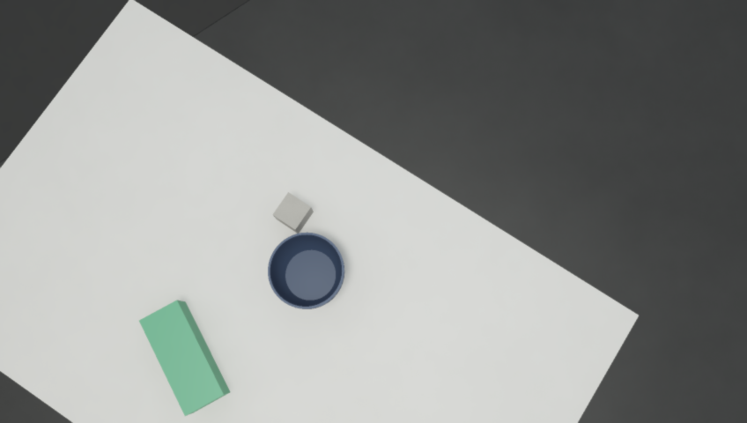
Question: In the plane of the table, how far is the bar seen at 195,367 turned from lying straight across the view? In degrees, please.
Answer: 61 deg

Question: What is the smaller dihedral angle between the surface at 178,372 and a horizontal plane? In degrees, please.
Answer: 0 deg

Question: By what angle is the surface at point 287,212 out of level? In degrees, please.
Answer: 0 deg

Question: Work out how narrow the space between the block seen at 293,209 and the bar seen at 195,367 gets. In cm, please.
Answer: 9 cm

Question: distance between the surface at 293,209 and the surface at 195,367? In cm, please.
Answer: 12 cm

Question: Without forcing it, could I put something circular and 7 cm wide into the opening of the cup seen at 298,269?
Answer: No

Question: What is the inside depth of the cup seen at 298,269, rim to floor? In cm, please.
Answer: 3 cm

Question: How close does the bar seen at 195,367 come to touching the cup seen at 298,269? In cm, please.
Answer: 6 cm

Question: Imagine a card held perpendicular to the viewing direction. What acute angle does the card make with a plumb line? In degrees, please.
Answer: 79 deg

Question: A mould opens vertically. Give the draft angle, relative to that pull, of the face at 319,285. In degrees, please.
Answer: 90 deg

